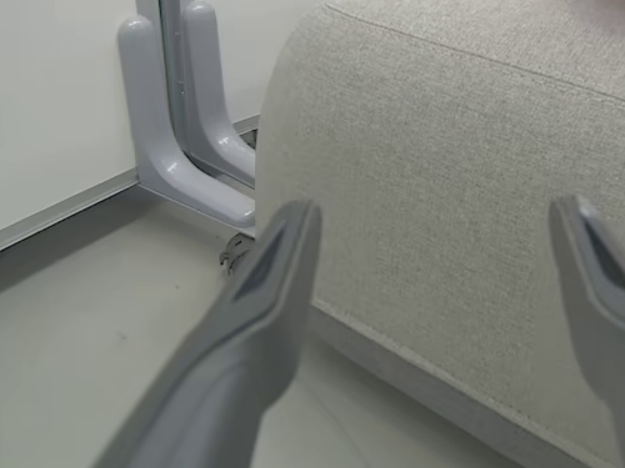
Between the point at [173, 59] and the point at [523, 96], the lens is nearest to the point at [523, 96].
The distance from the camera to the point at [524, 110] minus the distance to the point at [275, 298] comes out to 22.2 cm.
